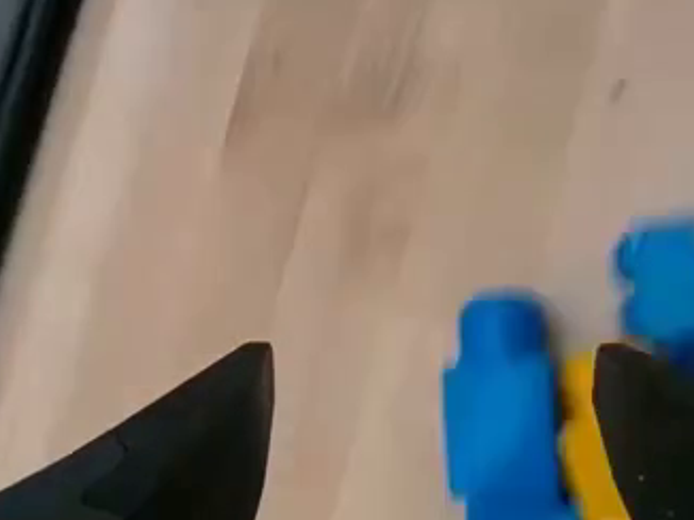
If the wrist rolled 180 degrees so the camera is upside down, would the small blue brick @ [501, 376] show up to the left or right of the blue block @ [671, 312]?
Answer: right
Does nudging the blue block @ [671, 312] toward the right edge of the picture mean closing in on the small blue brick @ [501, 376] sideways?
Answer: no
